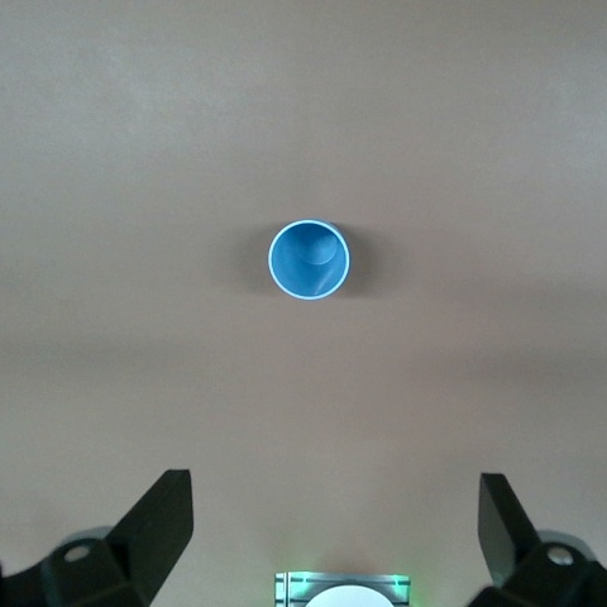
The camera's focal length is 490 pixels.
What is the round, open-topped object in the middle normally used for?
Holding drinks
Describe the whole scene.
A blue cup stands upright on a plain greyish-beige surface, seen from above. Two black gripper fingers reach in from the lower corners. Between them at the bottom edge is part of a device with a white rounded shape and a greenish glow.
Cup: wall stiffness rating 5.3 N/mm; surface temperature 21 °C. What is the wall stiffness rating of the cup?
The cup's wall stiffness rating is 5.3 N/mm.
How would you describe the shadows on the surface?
Soft and diffuse
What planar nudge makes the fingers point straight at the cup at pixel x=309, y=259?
left 60 millimeters, up 65 millimeters
